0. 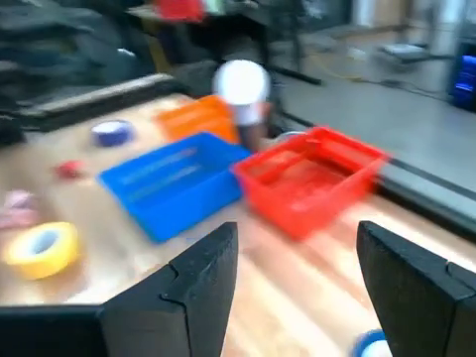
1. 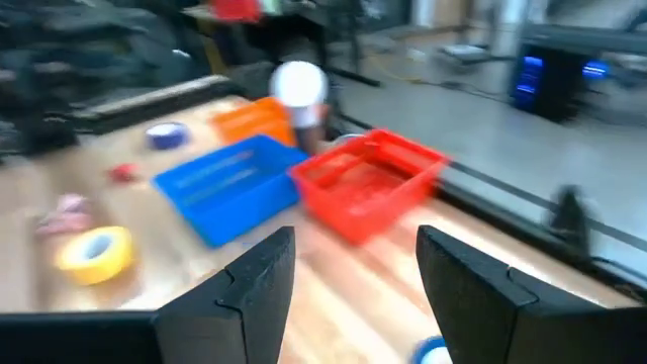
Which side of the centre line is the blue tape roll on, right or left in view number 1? Left.
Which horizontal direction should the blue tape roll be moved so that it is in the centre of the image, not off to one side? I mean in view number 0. Right.
